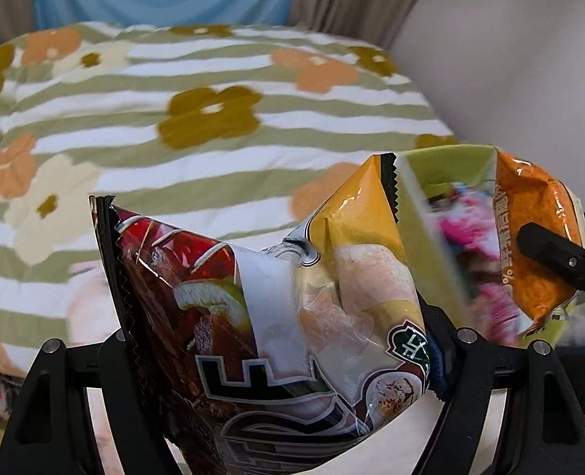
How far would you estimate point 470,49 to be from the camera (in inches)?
30.80

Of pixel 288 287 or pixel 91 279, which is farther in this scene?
pixel 91 279

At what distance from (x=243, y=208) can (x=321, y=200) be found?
0.582ft

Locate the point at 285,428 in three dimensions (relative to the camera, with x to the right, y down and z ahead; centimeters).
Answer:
(-0.2, 5.5, 6.9)

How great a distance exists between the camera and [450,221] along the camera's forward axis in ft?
1.046

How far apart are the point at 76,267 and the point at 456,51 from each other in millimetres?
1356

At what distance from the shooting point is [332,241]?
0.289 feet

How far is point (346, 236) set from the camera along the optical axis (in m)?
0.088

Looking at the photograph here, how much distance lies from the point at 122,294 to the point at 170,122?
2.148 feet

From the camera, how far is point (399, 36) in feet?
3.600

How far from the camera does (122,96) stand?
1.948 ft

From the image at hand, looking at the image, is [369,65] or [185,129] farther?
[369,65]

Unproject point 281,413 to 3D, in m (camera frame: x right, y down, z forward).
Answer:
(-0.003, 0.049, 0.068)

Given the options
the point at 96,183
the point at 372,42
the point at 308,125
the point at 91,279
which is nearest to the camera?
the point at 91,279

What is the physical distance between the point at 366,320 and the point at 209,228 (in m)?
0.498

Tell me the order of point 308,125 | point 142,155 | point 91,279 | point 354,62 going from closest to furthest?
point 91,279, point 142,155, point 308,125, point 354,62

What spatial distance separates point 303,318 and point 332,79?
0.916m

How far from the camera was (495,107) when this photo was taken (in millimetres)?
781

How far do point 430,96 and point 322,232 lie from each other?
51.09 inches

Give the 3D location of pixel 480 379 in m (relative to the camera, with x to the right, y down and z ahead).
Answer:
(0.049, 0.039, 0.057)

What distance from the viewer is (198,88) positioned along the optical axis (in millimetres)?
663

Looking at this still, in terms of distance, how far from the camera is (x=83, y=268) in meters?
0.287

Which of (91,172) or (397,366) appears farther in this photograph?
(91,172)
